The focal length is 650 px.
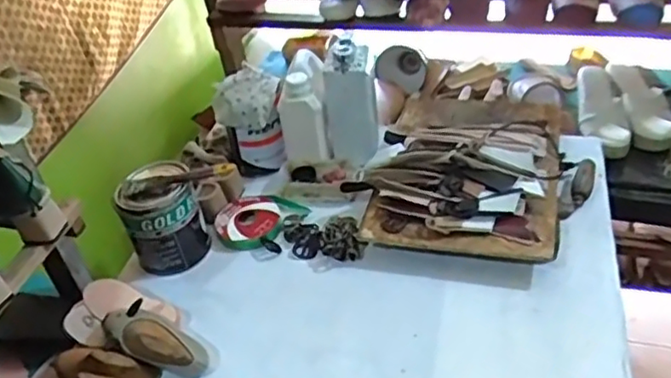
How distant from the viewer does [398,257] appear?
2.934 feet

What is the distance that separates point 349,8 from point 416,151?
429 mm

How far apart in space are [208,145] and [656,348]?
4.071 feet

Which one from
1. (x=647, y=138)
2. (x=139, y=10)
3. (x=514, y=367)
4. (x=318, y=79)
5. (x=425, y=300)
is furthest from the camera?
(x=139, y=10)

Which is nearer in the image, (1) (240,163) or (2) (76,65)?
(1) (240,163)

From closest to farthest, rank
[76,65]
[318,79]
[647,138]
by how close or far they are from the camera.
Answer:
[318,79]
[647,138]
[76,65]

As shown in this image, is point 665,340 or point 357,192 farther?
point 665,340

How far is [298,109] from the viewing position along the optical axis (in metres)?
1.01

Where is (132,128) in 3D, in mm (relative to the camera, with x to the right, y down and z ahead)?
(-520, -154, 1656)

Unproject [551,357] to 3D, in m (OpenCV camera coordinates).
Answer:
(0.254, 0.199, 0.761)

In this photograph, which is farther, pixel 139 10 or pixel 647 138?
pixel 139 10

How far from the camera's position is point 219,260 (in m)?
0.94

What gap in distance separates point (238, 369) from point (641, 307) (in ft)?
4.37

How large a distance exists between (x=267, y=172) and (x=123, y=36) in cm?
71.3

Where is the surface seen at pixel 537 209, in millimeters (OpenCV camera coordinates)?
(274, 28, 877)

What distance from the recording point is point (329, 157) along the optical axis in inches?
41.36

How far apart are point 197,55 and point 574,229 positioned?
1279 mm

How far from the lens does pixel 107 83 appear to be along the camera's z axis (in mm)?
1532

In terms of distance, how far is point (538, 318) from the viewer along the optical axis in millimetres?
808

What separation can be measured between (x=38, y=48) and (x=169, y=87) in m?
0.47

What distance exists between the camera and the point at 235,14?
1.33 m

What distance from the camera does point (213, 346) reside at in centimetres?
81.7

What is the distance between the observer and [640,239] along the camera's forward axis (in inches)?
52.99
